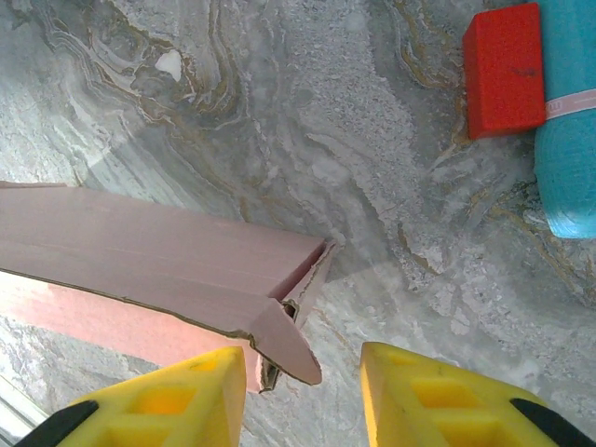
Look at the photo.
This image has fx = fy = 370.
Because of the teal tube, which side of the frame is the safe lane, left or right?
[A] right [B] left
[B]
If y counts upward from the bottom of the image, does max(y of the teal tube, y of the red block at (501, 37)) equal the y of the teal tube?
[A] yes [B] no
[B]
